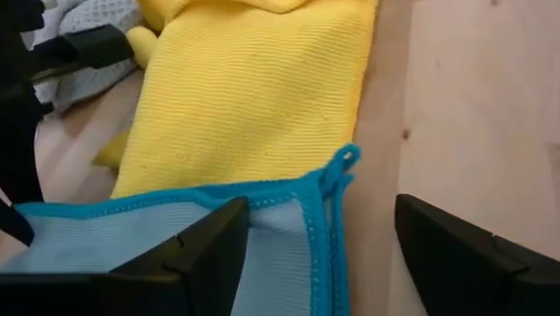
Question: How far from the camera would you say the spot at [120, 199] is (meters)? Roughly is fine.
Answer: 0.13 m

Question: depth from camera for the spot at [199, 237]
Report lengths in meters. Roughly is fine.
Answer: 0.07 m

Question: Need the closer of the spot at [234, 273] and the spot at [66, 135] to the camera.
Answer: The spot at [234, 273]

Question: Which has the lower depth value, the spot at [176, 28] or the spot at [383, 227]?
Answer: The spot at [383, 227]

